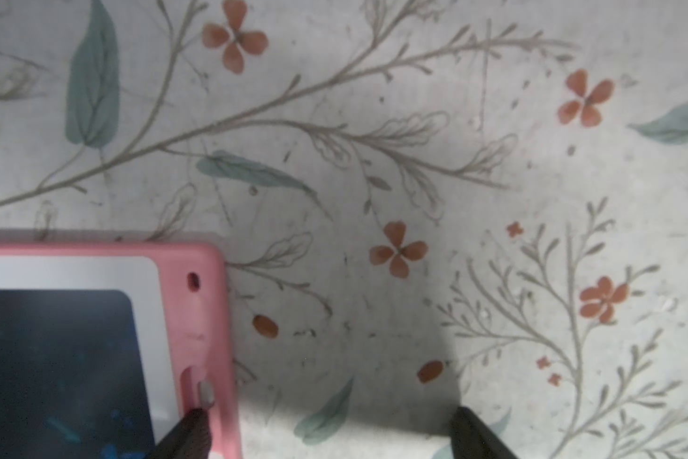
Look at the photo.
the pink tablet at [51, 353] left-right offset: 3.0 inches left.
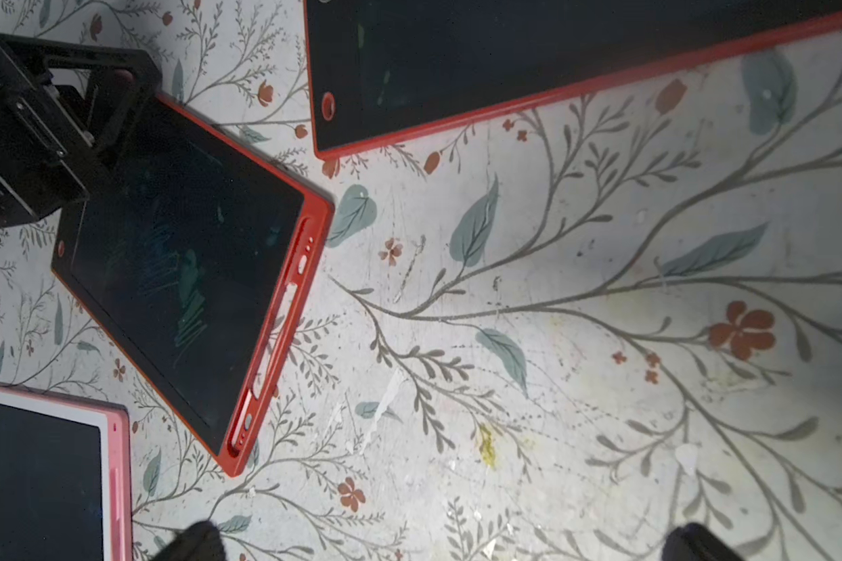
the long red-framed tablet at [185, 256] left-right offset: 5.7 inches left.
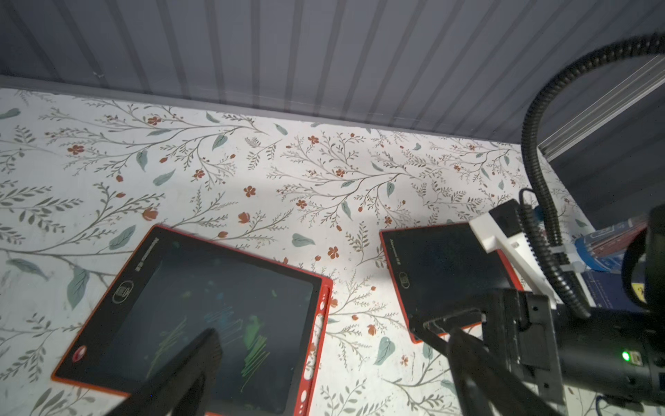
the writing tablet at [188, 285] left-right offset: 6.1 inches left.
